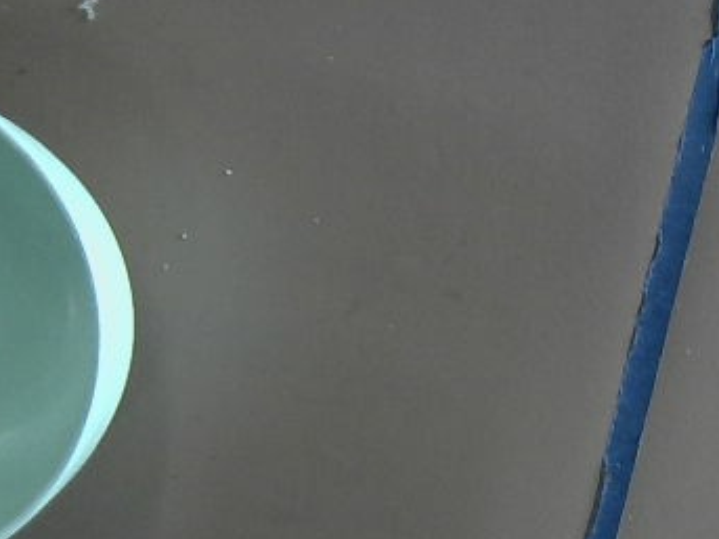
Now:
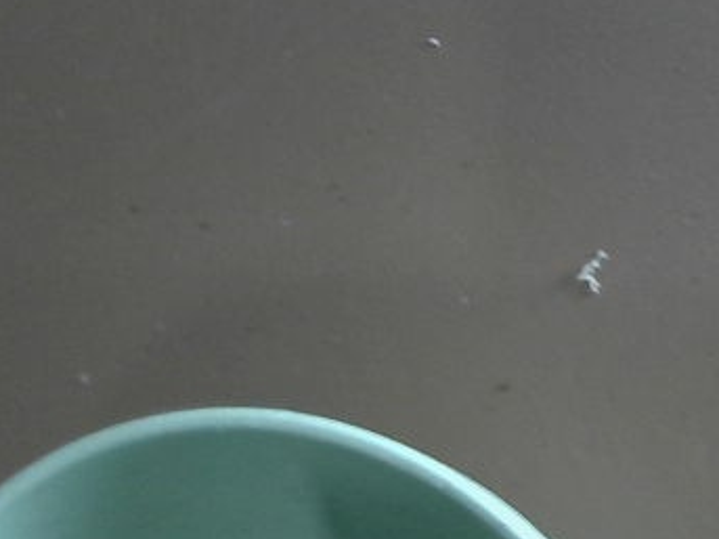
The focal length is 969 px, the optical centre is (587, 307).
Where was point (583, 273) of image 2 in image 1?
[84, 4]
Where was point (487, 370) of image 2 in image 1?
[13, 56]
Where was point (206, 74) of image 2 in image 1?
out of view
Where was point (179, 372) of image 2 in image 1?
out of view
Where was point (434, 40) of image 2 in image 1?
out of view
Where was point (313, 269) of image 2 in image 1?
out of view
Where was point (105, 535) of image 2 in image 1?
out of view
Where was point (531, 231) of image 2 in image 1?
out of view
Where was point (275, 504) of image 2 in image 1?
out of view
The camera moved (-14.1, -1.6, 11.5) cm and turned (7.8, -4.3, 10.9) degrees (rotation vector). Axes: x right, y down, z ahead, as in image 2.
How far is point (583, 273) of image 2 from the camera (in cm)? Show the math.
In image 1: (84, 4)
Lens distortion: small
With the camera's turn undone = (84, 4) rotated by (-7.8, 4.3, -10.9) degrees = (151, 238)
Shift in x = 151 − 583 = -432 px
Pixels from centre = 151 − 587 = -436 px
Depth = (focal length × move right − pixels from centre × move ahead) ÷ shift = (969 × (-14.1) − (-436) × 11.5) ÷ (-432) = (-13662.9 − (-5014)) ÷ (-432) = -8648.9 ÷ (-432) = 20.0 cm
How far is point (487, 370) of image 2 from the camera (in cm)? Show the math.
In image 1: (13, 56)
Lens distortion: small
With the camera's turn undone = (13, 56) rotated by (-7.8, 4.3, -10.9) degrees = (94, 298)
Shift in x = 94 − 487 = -393 px
Pixels from centre = 94 − 587 = -493 px
Depth = (focal length × move right − pixels from centre × move ahead) ÷ shift = (969 × (-14.1) − (-493) × 11.5) ÷ (-393) = (-13662.9 − (-5669.5)) ÷ (-393) = -7993.4 ÷ (-393) = 20.3 cm
